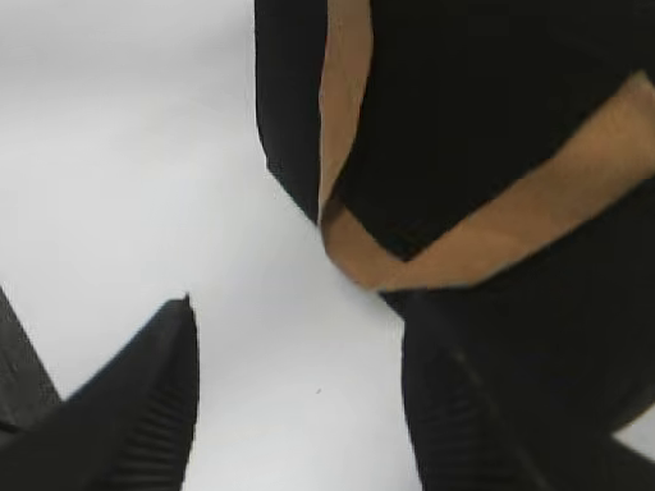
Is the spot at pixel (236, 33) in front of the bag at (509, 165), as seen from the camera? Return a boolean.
false

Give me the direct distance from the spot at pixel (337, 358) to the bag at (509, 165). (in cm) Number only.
15.8

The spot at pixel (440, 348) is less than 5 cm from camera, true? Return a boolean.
false

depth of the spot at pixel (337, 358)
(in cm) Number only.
34.4

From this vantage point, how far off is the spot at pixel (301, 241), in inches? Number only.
14.9

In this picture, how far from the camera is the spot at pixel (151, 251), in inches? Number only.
15.5

